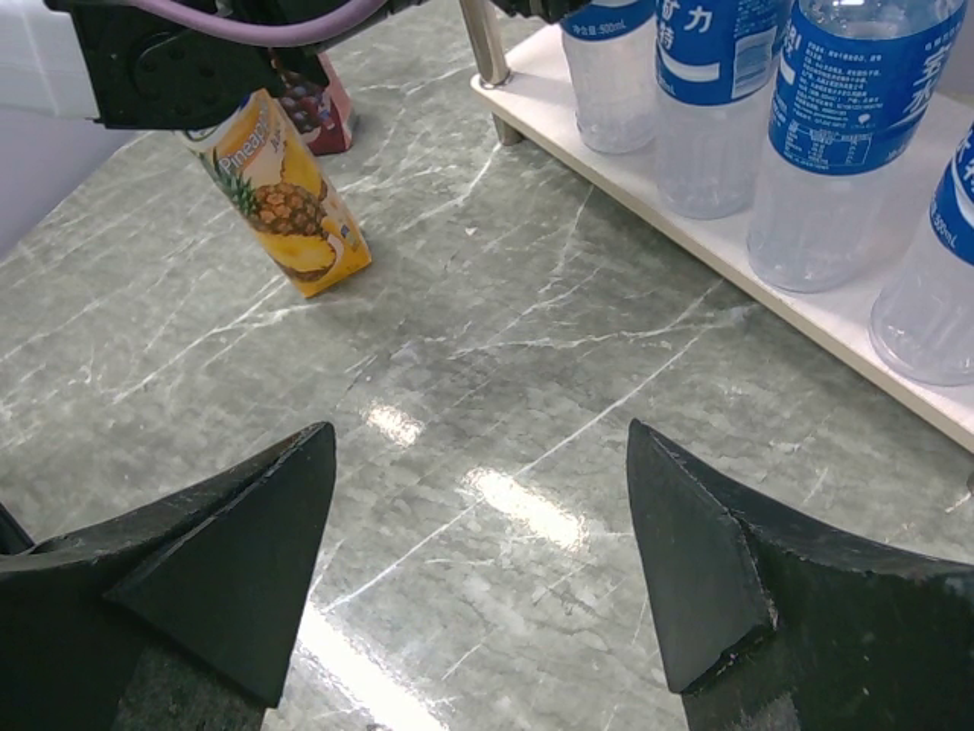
Which is closest to the pincers, the leg seen at (495, 67) or the pineapple carton seen at (254, 156)?
a: the leg
b: the pineapple carton
-> b
